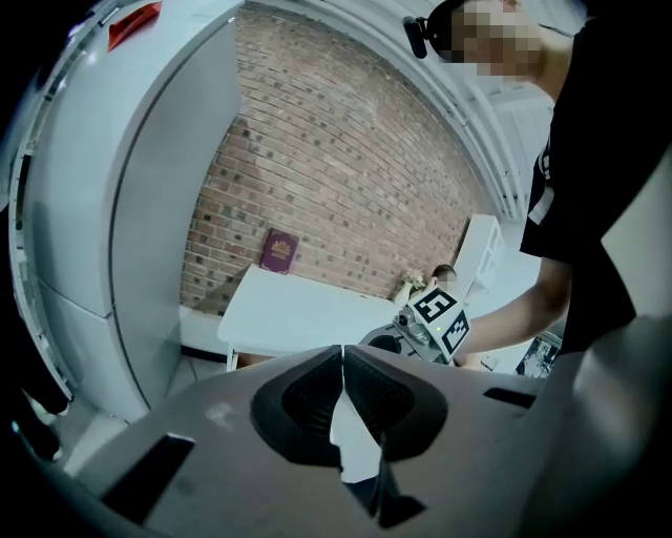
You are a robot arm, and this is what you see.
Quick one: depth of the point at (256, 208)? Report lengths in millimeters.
around 731 millimeters
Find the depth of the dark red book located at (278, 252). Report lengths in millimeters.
around 801 millimeters
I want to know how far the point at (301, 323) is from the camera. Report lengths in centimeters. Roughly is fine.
around 50 centimeters
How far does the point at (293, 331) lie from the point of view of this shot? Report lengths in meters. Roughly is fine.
around 0.44 meters
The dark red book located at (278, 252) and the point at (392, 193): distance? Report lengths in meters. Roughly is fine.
around 0.83 meters
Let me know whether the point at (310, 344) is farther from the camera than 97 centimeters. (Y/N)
N
